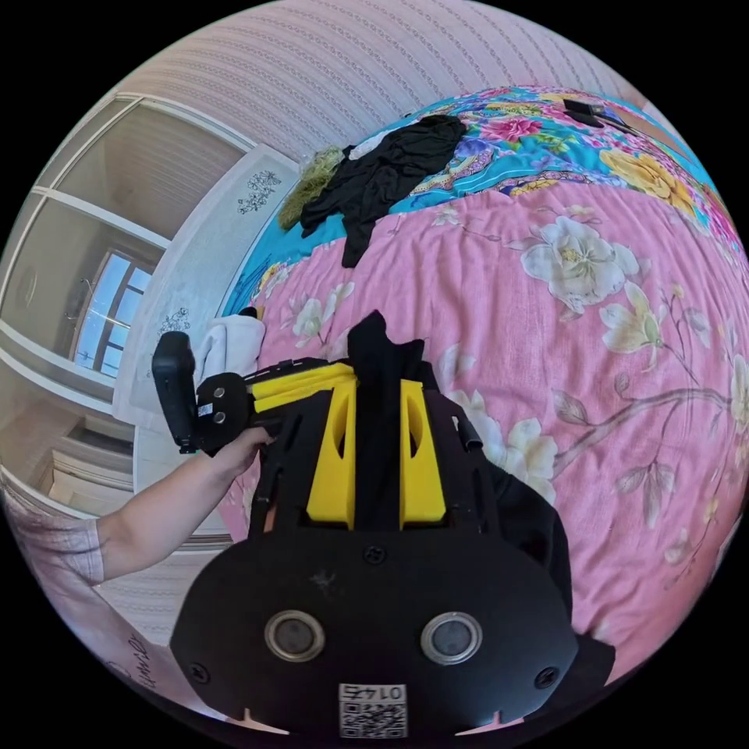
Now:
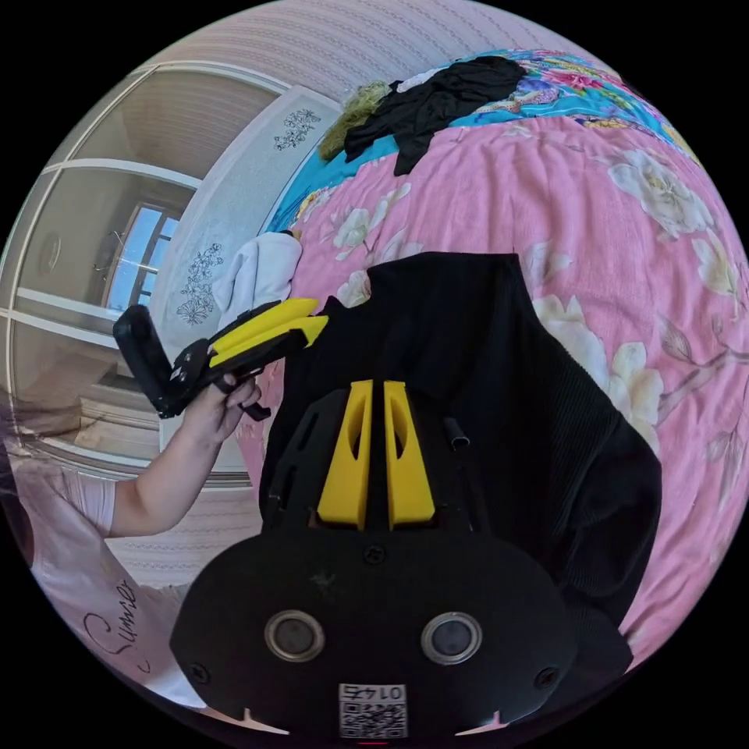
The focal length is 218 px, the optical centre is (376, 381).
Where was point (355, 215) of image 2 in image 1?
[310, 305]
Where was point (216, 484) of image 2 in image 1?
[188, 547]
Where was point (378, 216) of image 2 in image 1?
[328, 310]
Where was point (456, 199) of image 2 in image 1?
[389, 303]
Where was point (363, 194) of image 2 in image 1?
[317, 283]
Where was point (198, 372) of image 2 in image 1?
moved
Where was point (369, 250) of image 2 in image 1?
[323, 342]
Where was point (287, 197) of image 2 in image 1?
[250, 263]
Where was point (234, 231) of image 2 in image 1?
[200, 296]
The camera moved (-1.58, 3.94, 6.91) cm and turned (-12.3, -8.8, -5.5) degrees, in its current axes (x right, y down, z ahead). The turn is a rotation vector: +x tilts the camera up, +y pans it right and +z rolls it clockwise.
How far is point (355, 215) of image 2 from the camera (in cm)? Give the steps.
In image 1: (310, 305)
Lens distortion: too large to triangulate
Estimated depth ≈ 31.4 cm
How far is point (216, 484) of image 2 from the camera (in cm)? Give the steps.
In image 1: (188, 547)
Lens distortion: too large to triangulate
Estimated depth ≈ 129.9 cm
